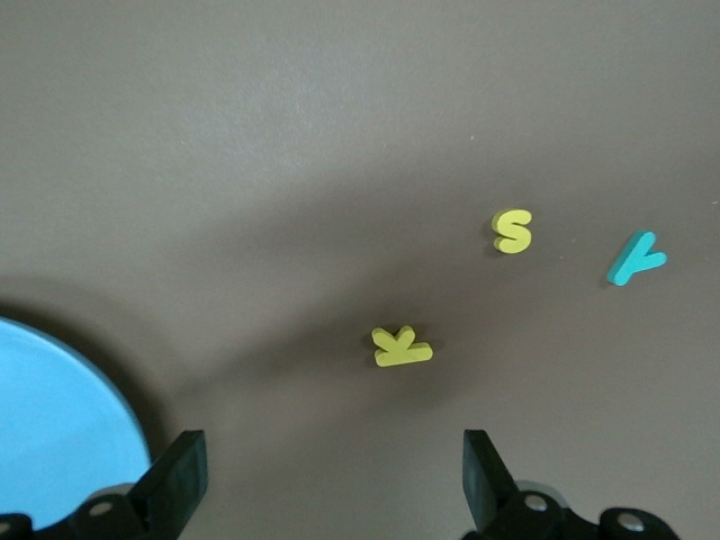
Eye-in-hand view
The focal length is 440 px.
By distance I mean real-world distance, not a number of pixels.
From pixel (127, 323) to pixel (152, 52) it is 14.3 cm.
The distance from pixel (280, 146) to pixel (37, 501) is 24.9 cm.
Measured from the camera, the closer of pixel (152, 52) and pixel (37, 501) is pixel (152, 52).
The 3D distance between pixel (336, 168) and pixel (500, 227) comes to 9.6 cm.
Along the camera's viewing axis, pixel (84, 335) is 24.2 cm out.
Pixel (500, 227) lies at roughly 24.3 cm from the camera.
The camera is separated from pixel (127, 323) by 24.2 cm.
